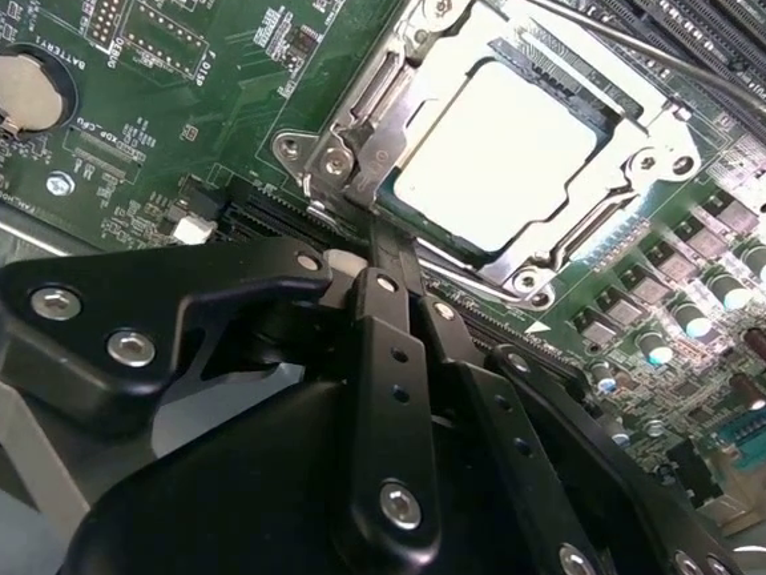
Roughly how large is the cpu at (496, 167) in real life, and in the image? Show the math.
Real size ~ 4.3 cm
Edge pixels: (449, 230), (549, 97)
Size in the image = sqrt((549 - 449)**2 + (230 - 97)**2) = 166 px
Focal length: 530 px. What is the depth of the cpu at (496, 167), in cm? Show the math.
Distance = focal length * real size / size in the image = 530 * 4.3 / 166 = 13.7 cm
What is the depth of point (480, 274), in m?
0.16
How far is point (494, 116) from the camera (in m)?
0.13
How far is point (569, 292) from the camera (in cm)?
17.3
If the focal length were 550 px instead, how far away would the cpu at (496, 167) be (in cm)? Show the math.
Distance = focal length * real size / size in the image = 550 * 4.3 / 166 = 14.2 cm
